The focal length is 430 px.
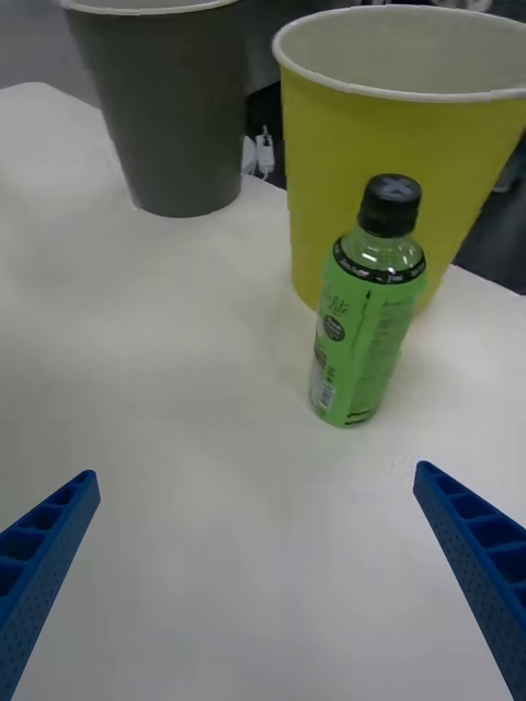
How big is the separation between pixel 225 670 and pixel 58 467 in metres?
0.194

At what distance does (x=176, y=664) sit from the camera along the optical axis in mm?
258

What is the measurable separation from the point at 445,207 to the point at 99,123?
26.93 inches

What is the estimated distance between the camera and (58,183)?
0.636m

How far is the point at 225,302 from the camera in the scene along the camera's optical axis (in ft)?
1.537

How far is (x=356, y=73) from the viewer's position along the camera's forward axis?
408 millimetres

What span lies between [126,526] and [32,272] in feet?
1.122

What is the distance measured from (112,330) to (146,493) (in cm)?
18.6

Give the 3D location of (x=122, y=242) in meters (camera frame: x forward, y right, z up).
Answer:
(0.542, -0.172, 0.141)

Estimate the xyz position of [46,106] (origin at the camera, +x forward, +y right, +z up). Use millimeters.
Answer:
(816, -406, 475)

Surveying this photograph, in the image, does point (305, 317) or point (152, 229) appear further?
point (152, 229)

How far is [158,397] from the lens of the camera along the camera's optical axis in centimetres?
39.1

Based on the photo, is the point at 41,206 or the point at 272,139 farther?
the point at 272,139

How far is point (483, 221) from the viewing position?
68.39 inches

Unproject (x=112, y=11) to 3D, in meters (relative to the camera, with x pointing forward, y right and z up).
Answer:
(0.387, -0.133, 0.312)

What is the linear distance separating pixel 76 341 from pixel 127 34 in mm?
297

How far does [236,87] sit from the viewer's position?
481 millimetres

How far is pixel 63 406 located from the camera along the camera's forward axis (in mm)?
384

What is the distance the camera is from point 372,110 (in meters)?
0.271

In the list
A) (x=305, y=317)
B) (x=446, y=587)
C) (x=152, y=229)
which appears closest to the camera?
(x=446, y=587)

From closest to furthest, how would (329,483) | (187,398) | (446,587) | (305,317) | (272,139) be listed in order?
(446,587) < (329,483) < (187,398) < (305,317) < (272,139)

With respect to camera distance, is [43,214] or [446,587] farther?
[43,214]

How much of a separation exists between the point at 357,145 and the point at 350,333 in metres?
0.133
